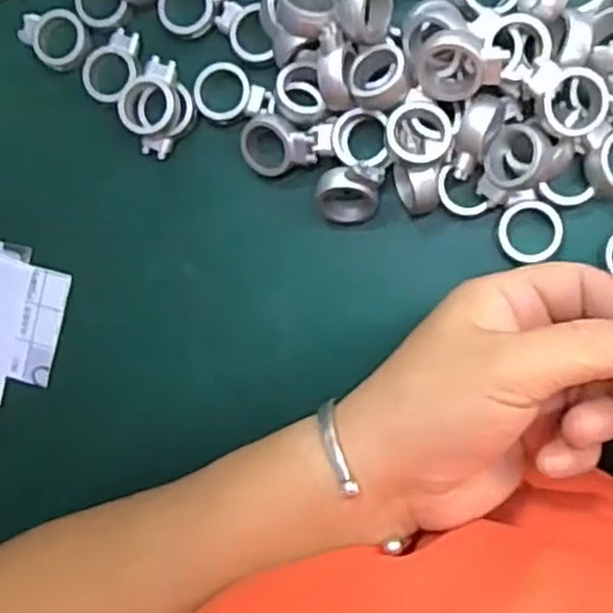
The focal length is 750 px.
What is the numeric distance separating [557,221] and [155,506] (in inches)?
7.64

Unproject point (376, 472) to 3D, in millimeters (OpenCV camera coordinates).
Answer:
(23, 54, 250)

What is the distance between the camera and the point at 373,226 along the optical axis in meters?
0.32

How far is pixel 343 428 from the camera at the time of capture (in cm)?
25.7

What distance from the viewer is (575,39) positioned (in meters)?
0.28

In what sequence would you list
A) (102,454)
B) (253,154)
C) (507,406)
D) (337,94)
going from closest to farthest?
1. (507,406)
2. (337,94)
3. (253,154)
4. (102,454)

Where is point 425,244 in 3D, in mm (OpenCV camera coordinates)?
(52, -27, 323)

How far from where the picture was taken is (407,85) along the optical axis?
0.29m

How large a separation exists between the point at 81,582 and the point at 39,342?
0.12 m

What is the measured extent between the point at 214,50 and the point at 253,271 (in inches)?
3.94

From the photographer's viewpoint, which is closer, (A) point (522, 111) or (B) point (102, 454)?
(A) point (522, 111)

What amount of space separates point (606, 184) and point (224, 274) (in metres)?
0.17

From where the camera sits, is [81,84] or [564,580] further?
[81,84]

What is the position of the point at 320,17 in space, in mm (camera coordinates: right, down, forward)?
(6, -117, 294)

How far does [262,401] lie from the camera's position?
0.34 meters

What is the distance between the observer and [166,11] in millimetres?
325

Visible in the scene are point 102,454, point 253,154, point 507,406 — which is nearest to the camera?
point 507,406

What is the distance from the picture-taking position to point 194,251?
13.47 inches

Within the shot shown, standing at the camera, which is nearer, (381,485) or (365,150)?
(381,485)

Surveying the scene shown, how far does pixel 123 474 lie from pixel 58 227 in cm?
12.0

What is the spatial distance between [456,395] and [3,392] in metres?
0.23

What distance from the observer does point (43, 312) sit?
0.35 meters

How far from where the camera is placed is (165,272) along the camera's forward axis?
0.35m
